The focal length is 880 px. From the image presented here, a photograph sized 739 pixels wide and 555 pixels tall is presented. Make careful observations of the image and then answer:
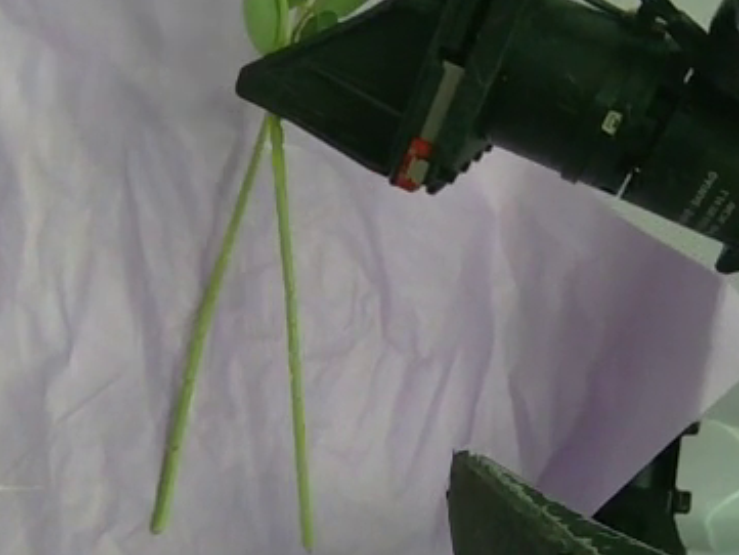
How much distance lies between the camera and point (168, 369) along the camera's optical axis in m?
0.39

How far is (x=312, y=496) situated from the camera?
47.0cm

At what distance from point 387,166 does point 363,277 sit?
183 mm

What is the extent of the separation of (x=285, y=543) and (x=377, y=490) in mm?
73

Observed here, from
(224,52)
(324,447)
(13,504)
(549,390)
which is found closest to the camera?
(13,504)

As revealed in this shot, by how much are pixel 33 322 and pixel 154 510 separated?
106 millimetres

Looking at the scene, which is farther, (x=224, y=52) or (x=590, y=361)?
(x=590, y=361)

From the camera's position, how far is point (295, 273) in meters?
0.47

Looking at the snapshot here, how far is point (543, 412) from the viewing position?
1.897 ft

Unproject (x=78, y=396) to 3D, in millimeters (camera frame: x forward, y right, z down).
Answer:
(347, -120, 49)

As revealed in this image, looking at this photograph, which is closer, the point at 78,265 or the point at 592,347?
the point at 78,265

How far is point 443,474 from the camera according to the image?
538mm

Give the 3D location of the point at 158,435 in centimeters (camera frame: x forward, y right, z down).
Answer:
(38.5, -9.5, 7.1)

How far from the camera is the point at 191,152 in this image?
416mm

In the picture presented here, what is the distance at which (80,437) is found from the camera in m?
0.35

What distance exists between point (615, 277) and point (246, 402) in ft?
0.87

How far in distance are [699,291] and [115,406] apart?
13.61 inches

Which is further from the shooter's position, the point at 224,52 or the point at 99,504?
the point at 224,52

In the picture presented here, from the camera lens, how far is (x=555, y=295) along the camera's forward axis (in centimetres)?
59.5

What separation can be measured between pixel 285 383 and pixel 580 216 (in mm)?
258

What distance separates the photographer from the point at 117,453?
363 millimetres

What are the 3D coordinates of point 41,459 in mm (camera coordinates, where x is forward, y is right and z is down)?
(328, -129, 72)

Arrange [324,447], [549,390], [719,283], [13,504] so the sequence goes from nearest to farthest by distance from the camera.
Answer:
[13,504] → [324,447] → [719,283] → [549,390]
